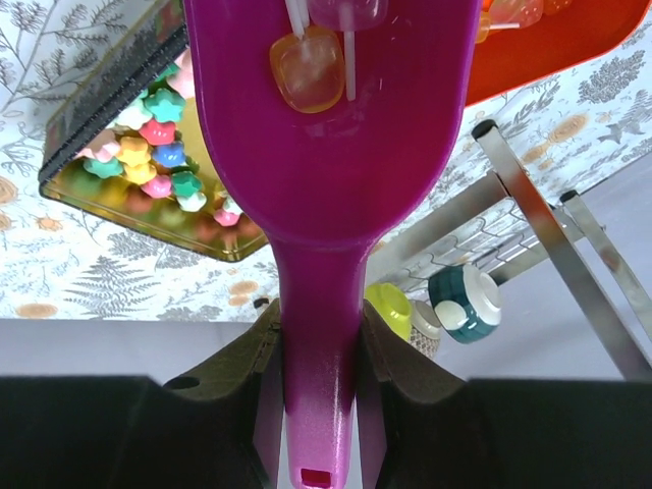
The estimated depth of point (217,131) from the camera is 3 in.
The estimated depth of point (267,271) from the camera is 20 in.
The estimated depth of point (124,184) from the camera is 12 in.
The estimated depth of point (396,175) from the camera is 3 in.
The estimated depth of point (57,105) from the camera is 10 in.
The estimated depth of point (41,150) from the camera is 11 in.
